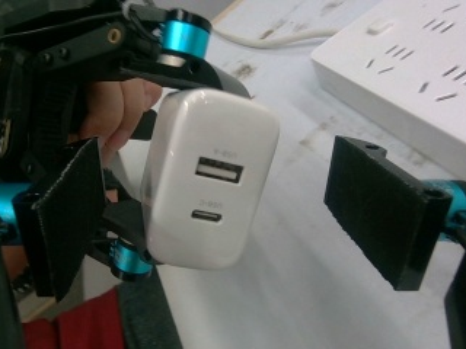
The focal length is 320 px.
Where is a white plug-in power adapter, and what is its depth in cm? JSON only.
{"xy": [214, 135], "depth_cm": 9.7}
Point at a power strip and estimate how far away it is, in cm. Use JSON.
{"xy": [408, 64], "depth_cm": 18.1}
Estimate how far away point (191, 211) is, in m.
0.102
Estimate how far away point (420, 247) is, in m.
0.078
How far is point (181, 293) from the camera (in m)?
0.211
